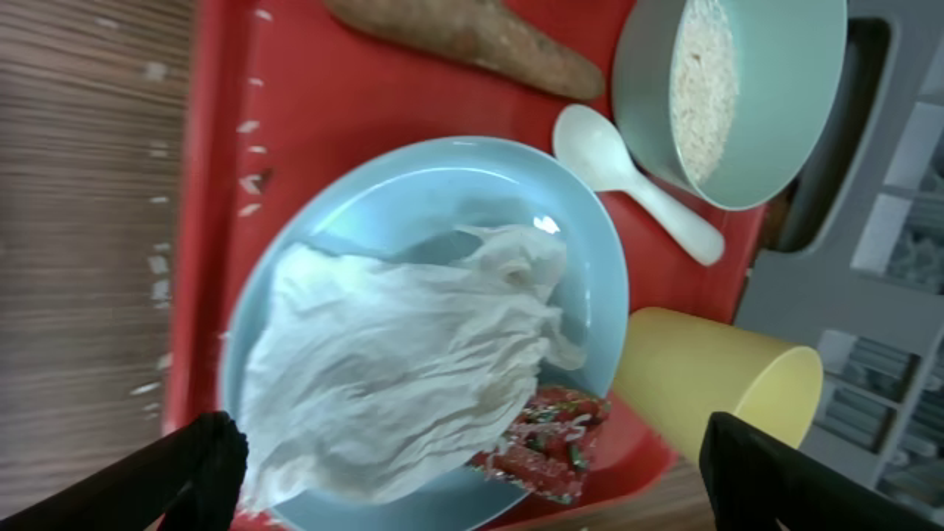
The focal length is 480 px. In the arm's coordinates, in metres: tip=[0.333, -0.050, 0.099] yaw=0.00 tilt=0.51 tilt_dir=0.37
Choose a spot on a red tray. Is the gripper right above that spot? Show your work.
Red tray: at (356, 96)
Going straight down, the gripper lands at: (351, 295)
Gap right in the picture ≈ 0.009 m
Gap up in the picture ≈ 0.069 m
Picture right, in the arm's axes = (cos(yaw), sin(yaw)) = (cos(0.00), sin(0.00)) = (1.000, 0.000)
Picture up, in the arm's axes = (-sin(yaw), cos(yaw)) = (0.000, 1.000)
Move = gap right * picture right + gap up * picture up = 0.009 * (1.000, 0.000) + 0.069 * (0.000, 1.000) = (0.009, 0.069) m
New position = tip + move = (0.333, -0.050) + (0.009, 0.069) = (0.342, 0.019) m
Length of the move = sqrt(0.009^2 + 0.069^2) = 0.070 m
Lined up (within 0.02 m)? 0.070 >= 0.02, so no
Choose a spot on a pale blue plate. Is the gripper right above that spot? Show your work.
Pale blue plate: at (480, 182)
Going straight down, the gripper lands at: (351, 295)
Gap right in the picture ≈ 0.057 m
Gap up in the picture ≈ 0.038 m
Picture right, in the arm's axes = (cos(yaw), sin(yaw)) = (cos(0.00), sin(0.00)) = (1.000, 0.000)
Picture up, in the arm's axes = (-sin(yaw), cos(yaw)) = (0.000, 1.000)
Move = gap right * picture right + gap up * picture up = 0.057 * (1.000, 0.000) + 0.038 * (0.000, 1.000) = (0.057, 0.038) m
New position = tip + move = (0.333, -0.050) + (0.057, 0.038) = (0.390, -0.012) m
Length of the move = sqrt(0.057^2 + 0.038^2) = 0.069 m
Lined up (within 0.02 m)? 0.069 >= 0.02, so no
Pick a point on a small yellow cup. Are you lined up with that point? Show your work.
Small yellow cup: at (702, 368)
Going straight down, the gripper lands at: (351, 295)
Gap right in the picture ≈ 0.151 m
Gap up in the picture ≈ -0.046 m
Picture right, in the arm's axes = (cos(yaw), sin(yaw)) = (cos(0.00), sin(0.00)) = (1.000, 0.000)
Picture up, in the arm's axes = (-sin(yaw), cos(yaw)) = (0.000, 1.000)
Move = gap right * picture right + gap up * picture up = 0.151 * (1.000, 0.000) + (-0.046) * (0.000, 1.000) = (0.151, -0.046) m
New position = tip + move = (0.333, -0.050) + (0.151, -0.046) = (0.484, -0.096) m
Length of the move = sqrt(0.151^2 + (-0.046)^2) = 0.158 m
Lined up (within 0.02 m)? 0.158 >= 0.02, so no
